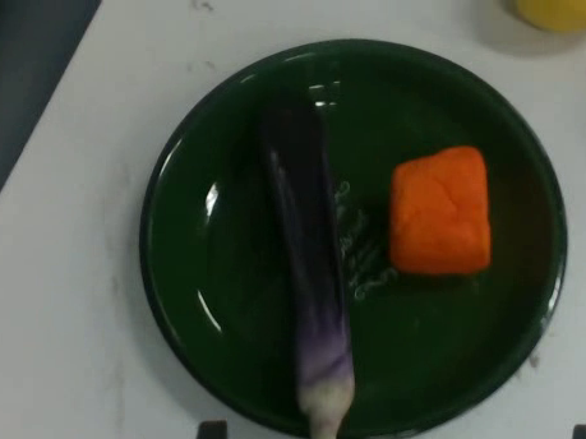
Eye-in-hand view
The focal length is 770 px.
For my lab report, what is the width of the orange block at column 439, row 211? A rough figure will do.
5cm
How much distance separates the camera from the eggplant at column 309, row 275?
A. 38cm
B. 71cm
A
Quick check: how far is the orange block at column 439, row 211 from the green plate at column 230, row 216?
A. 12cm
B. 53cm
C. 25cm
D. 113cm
A
